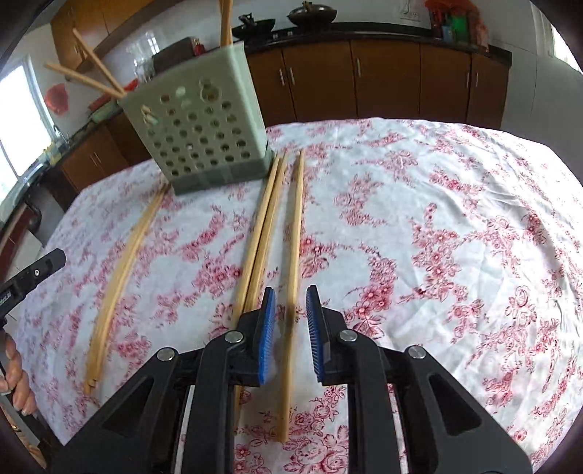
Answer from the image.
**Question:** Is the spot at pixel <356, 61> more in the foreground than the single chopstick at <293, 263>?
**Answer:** No.

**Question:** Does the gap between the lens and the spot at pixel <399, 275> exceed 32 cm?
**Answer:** No.

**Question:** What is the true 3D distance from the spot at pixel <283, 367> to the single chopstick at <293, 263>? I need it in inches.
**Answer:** The Euclidean distance from the spot at pixel <283, 367> to the single chopstick at <293, 263> measures 2.8 in.

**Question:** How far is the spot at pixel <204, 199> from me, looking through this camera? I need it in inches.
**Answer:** Relative to the camera, the spot at pixel <204, 199> sits at a depth of 9.2 in.

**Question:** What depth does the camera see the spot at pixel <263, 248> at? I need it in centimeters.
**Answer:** In camera coordinates, the spot at pixel <263, 248> has a depth of 16.7 cm.

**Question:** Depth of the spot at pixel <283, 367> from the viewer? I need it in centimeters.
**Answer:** From the viewpoint of this photo, the spot at pixel <283, 367> is 11.4 cm away.

